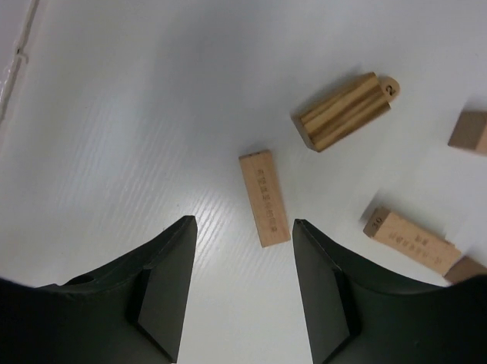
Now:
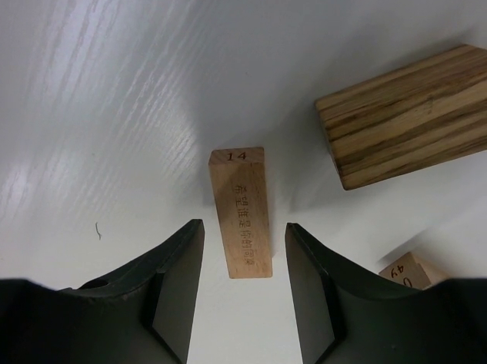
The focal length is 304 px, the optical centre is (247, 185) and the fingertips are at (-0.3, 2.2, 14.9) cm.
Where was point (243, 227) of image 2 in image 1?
[265, 200]
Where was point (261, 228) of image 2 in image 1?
[277, 199]
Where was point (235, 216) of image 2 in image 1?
[259, 193]
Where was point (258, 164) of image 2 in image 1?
[268, 154]
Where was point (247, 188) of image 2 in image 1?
[264, 171]
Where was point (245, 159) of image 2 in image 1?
[259, 154]
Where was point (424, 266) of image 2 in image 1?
[393, 214]
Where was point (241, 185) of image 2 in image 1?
[260, 169]
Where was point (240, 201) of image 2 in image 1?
[261, 181]
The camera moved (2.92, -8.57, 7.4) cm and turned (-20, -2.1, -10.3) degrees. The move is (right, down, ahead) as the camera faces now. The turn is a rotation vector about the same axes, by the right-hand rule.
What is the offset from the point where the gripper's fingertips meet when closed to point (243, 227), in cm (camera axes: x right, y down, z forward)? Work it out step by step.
Same point in image 1: (265, 200)
Lens distortion: small
Corrected for the turn = (265, 200) rotated by (20, 2.1, 10.3) degrees = (284, 96)
Shift in y = 96 - 227 = -131 px
Pixels from centre = 96 - 185 = -89 px
Depth = (focal length * move down - pixels from centre * move ahead) / shift = (304 * (-8.57) - (-89) * 7.4) / (-131) = (-2605.28 - (-658.6)) / (-131) = -1946.68 / (-131) = 14.9 cm
Right of the camera = (x - centre x) * depth / focal length = (243 - 247) * 14.9 / 304 = -0.2 cm
Down from the camera = (y - centre y) * depth / focal length = (227 - 185) * 14.9 / 304 = 2.1 cm
Offset = (right, down, depth) - fingertips = (-0.2, 2.1, 14.9) - (-0.3, 2.2, 14.9) = (0.1, -0.1, 0.0) cm
Would closing now pinch that exact spot? yes
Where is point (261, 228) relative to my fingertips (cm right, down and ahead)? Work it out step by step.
Same point in image 1: (277, 199)
Lens distortion: small
Corrected for the turn = (277, 199) rotated by (20, 2.1, 10.3) degrees = (297, 97)
Shift in y = 97 - 228 = -131 px
Pixels from centre = 97 - 185 = -88 px
Depth = (focal length * move down - pixels from centre * move ahead) / shift = (304 * (-8.57) - (-88) * 7.4) / (-131) = (-2605.28 - (-651.2)) / (-131) = -1954.08 / (-131) = 14.9 cm
Right of the camera = (x - centre x) * depth / focal length = (261 - 247) * 14.9 / 304 = 0.7 cm
Down from the camera = (y - centre y) * depth / focal length = (228 - 185) * 14.9 / 304 = 2.1 cm
Offset = (right, down, depth) - fingertips = (0.7, 2.1, 14.9) - (-0.3, 2.2, 14.9) = (1.0, -0.1, 0.0) cm
Would closing now pinch that exact spot? yes
